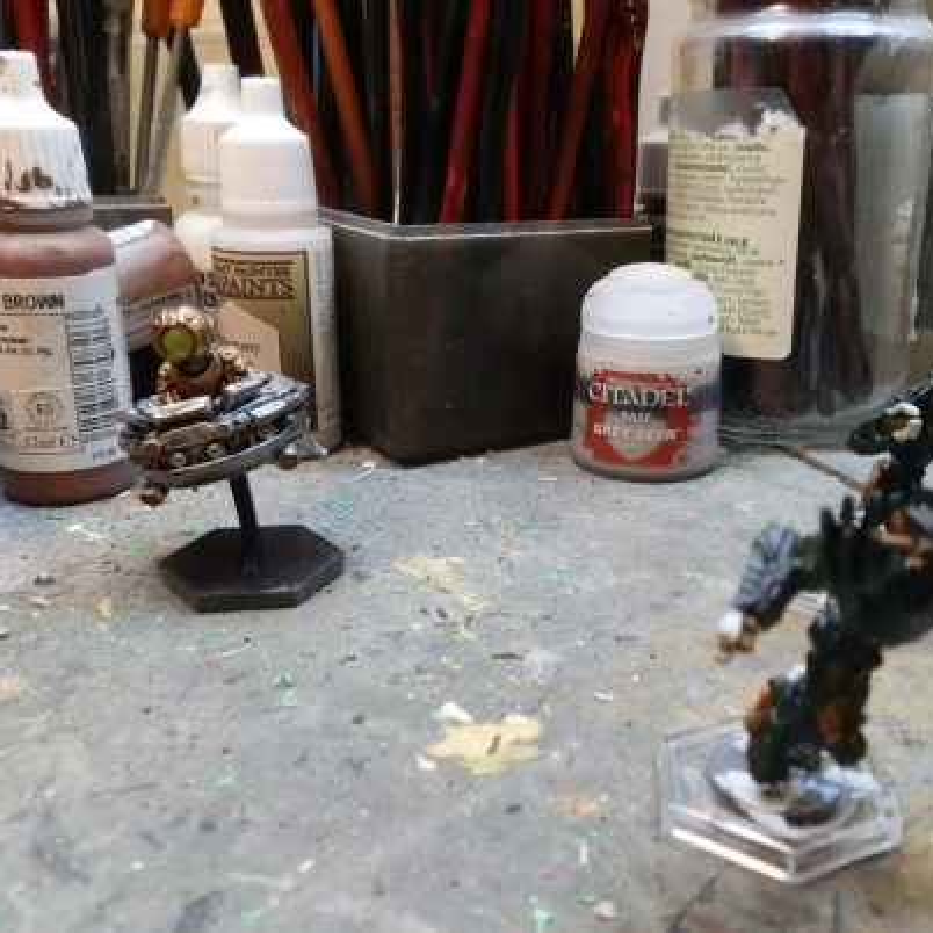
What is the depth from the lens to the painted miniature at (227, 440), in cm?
15.2
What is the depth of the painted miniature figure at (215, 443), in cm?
15.2
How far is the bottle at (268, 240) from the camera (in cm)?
21.6
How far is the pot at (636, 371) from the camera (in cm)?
21.5
